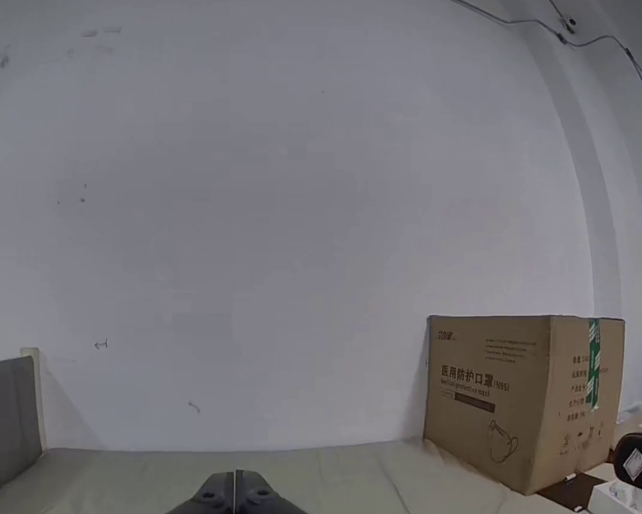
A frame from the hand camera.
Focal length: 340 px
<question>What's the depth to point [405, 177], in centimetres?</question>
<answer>145.5</answer>
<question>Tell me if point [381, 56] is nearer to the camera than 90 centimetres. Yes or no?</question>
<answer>no</answer>
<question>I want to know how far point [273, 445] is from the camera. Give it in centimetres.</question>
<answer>108.4</answer>
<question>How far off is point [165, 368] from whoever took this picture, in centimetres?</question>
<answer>102.4</answer>
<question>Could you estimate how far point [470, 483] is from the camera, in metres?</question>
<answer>0.811</answer>
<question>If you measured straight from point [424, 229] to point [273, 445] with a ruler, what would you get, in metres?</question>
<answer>1.048</answer>
